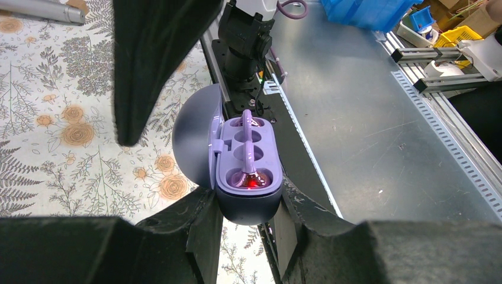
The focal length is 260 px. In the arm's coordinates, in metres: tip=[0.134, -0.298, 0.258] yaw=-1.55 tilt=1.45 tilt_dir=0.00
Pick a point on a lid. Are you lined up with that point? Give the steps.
Lid: at (199, 119)
Going straight down, the gripper lands at: (248, 176)
Gap right in the picture ≈ -0.030 m
Gap up in the picture ≈ 0.002 m
Picture right, in the arm's axes = (cos(yaw), sin(yaw)) = (cos(-1.55), sin(-1.55)) = (0.021, -1.000)
Picture up, in the arm's axes = (-sin(yaw), cos(yaw)) = (1.000, 0.021)
Move = gap right × picture right + gap up × picture up = -0.030 × (0.021, -1.000) + 0.002 × (1.000, 0.021) = (0.001, 0.030) m
Goal = tip + move = (0.134, -0.298) + (0.001, 0.030) = (0.135, -0.268) m
Length of the move = √(0.001² + 0.030²) = 0.030 m
Lined up (within 0.02 m)? 0.030 ≥ 0.02, so no
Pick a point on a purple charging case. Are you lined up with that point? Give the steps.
Purple charging case: at (209, 138)
Going straight down, the gripper lands at: (248, 176)
Gap right in the picture ≈ -0.025 m
Gap up in the picture ≈ -0.007 m (measured in the arm's xy plane; from this camera angle, the point appears above the landing spot)
Picture right, in the arm's axes = (cos(yaw), sin(yaw)) = (cos(-1.55), sin(-1.55)) = (0.021, -1.000)
Picture up, in the arm's axes = (-sin(yaw), cos(yaw)) = (1.000, 0.021)
Move = gap right × picture right + gap up × picture up = -0.025 × (0.021, -1.000) + (-0.007) × (1.000, 0.021) = (-0.008, 0.025) m
Goal = tip + move = (0.134, -0.298) + (-0.008, 0.025) = (0.126, -0.273) m
Length of the move = √((-0.008)² + 0.025²) = 0.026 m
Lined up (within 0.02 m)? 0.026 ≥ 0.02, so no
